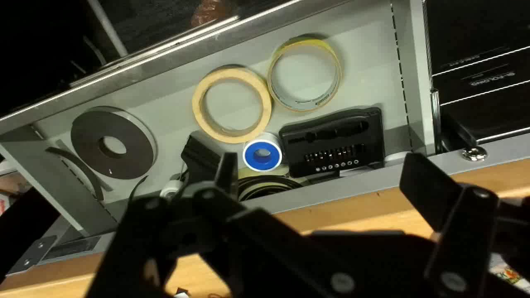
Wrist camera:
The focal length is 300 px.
[INFO] length (the black tool case): 13 cm
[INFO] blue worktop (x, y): Not in view
